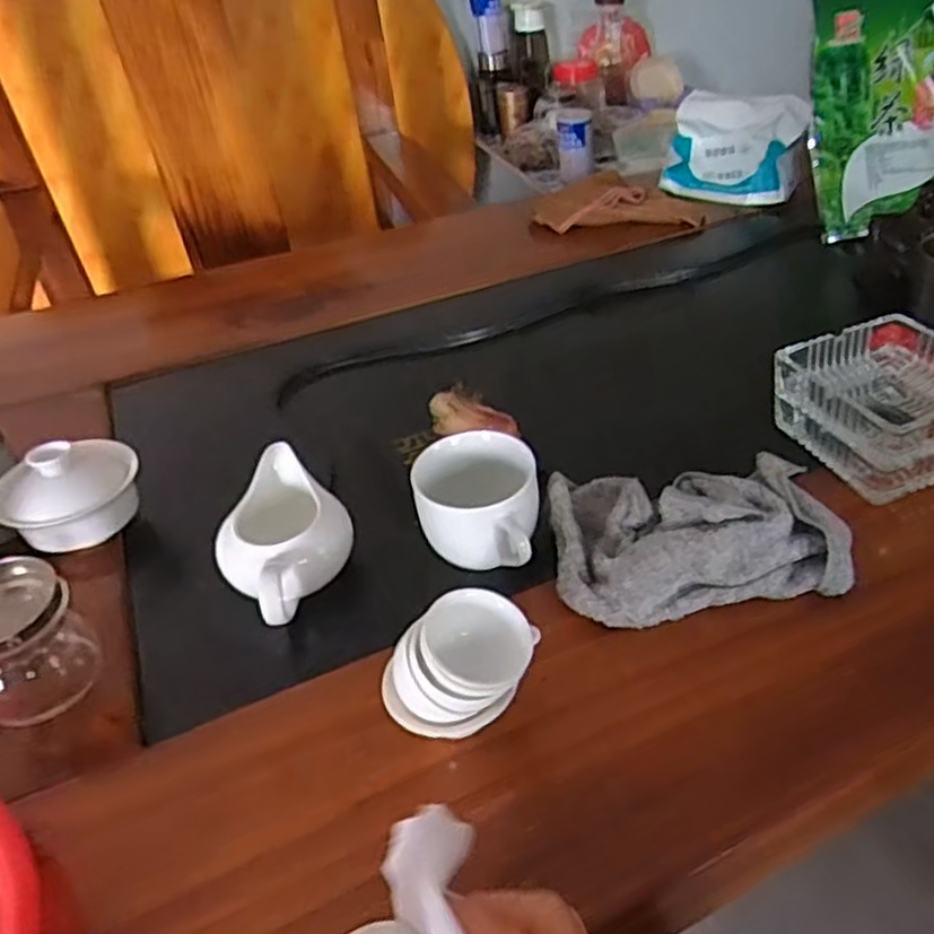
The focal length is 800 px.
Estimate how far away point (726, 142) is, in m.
0.906
